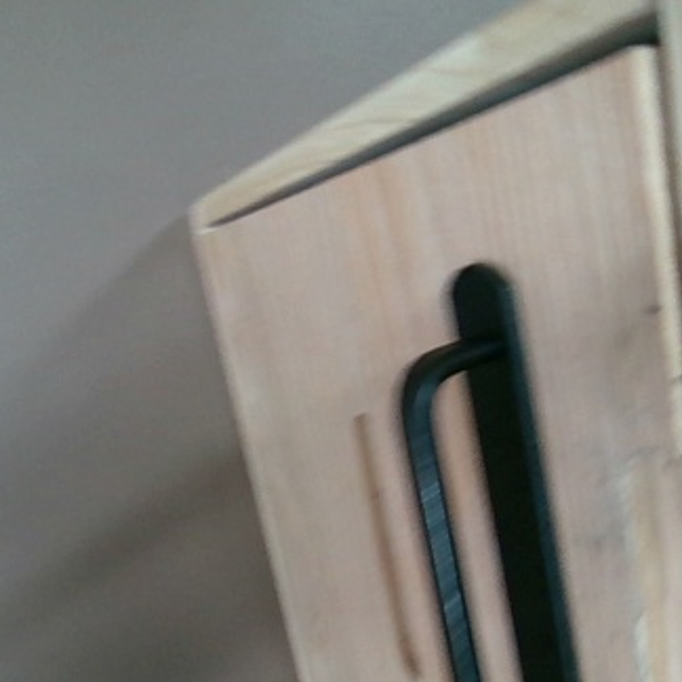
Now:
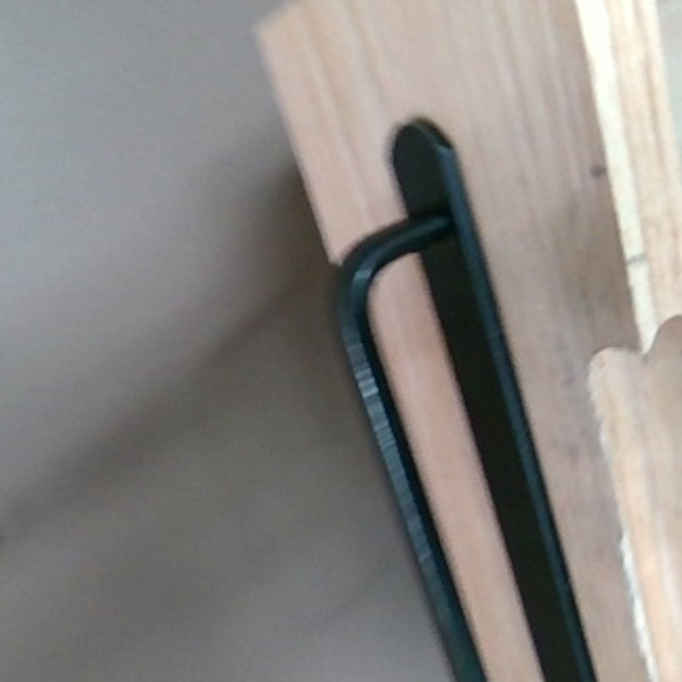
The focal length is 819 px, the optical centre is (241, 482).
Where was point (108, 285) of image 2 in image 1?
out of view
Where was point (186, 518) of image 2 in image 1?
out of view
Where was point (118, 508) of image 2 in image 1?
out of view
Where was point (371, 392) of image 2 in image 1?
moved
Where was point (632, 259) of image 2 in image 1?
moved
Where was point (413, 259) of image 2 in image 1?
moved
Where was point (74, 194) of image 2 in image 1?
out of view
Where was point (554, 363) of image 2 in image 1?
moved
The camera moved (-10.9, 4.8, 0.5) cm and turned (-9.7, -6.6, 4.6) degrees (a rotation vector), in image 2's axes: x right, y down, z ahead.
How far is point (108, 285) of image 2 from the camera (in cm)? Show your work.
Match in image 1: out of view, so can't triangulate
Estimated depth: about 40.9 cm
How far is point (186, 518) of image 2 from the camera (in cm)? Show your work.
Match in image 1: out of view, so can't triangulate
Estimated depth: about 45.3 cm
